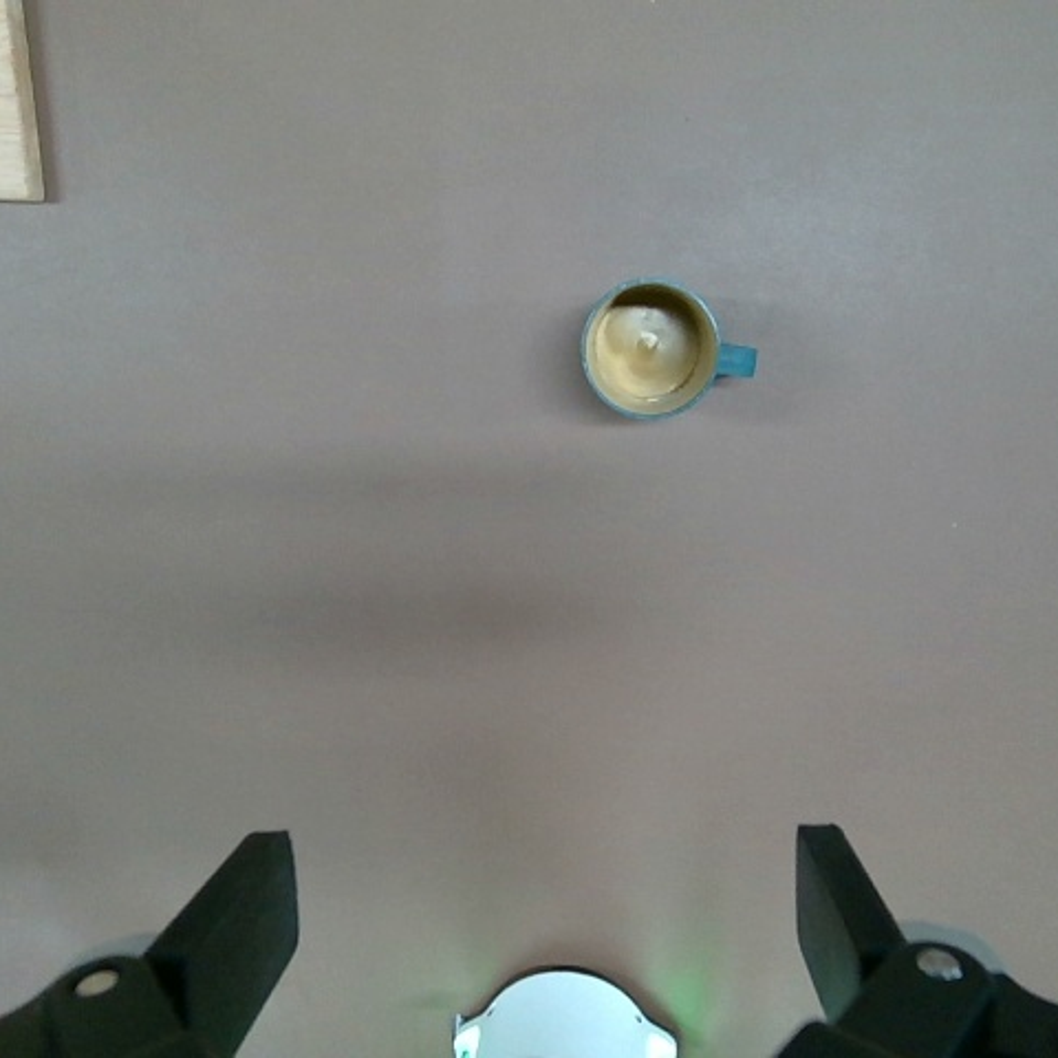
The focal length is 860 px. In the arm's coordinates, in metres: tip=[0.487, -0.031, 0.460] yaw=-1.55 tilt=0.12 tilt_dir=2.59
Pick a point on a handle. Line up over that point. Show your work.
Handle: pixel (737, 362)
Where the gripper would land: (622, 478)
Offset right in the picture ≈ 0.077 m
Offset up in the picture ≈ 0.081 m
Picture right, in the arm's axes = (cos(yaw), sin(yaw)) = (cos(-1.55), sin(-1.55)) = (0.021, -1.000)
Picture up, in the arm's axes = (-sin(yaw), cos(yaw)) = (1.000, 0.021)
Move = offset right * picture right + offset up * picture up = 0.077 * (0.021, -1.000) + 0.081 * (1.000, 0.021) = (0.083, -0.075) m
Goal = tip + move = (0.487, -0.031) + (0.083, -0.075) = (0.570, -0.106) m
Distance to move = sqrt(0.083^2 + (-0.075)^2) = 0.112 m
Lined up already (within 0.02 m)? 0.112 >= 0.02, so no
